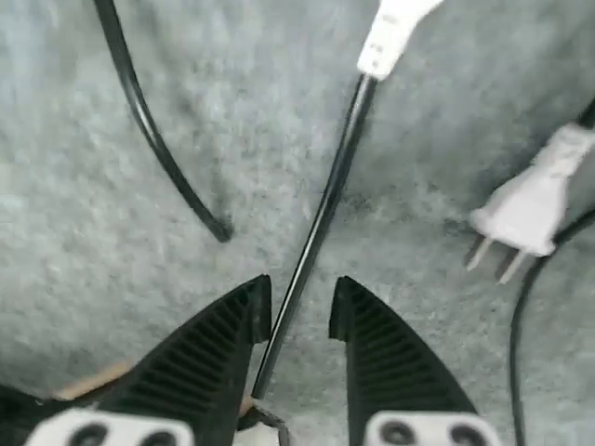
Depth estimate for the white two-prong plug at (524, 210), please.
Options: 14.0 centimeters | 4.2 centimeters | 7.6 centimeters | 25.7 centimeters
14.0 centimeters
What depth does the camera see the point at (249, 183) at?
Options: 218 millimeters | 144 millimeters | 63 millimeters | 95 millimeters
144 millimeters
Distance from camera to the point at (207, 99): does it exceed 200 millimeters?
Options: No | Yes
No
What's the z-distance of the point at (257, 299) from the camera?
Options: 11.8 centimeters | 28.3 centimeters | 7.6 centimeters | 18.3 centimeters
11.8 centimeters
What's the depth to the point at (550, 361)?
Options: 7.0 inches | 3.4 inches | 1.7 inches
7.0 inches
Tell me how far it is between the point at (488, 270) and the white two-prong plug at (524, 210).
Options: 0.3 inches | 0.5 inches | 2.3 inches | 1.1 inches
1.1 inches
